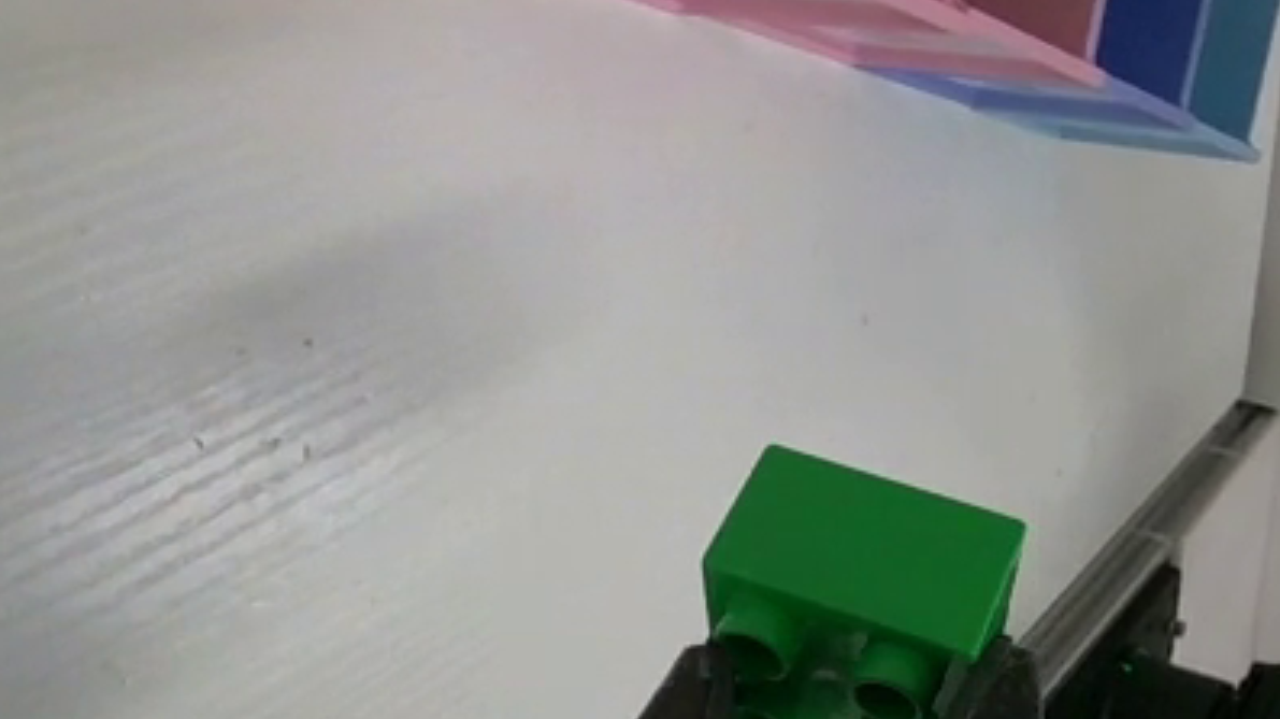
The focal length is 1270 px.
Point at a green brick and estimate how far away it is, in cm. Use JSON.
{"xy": [856, 588], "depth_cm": 13.8}
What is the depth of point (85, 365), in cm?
20.0
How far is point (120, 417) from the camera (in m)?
0.208
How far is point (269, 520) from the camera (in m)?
0.236
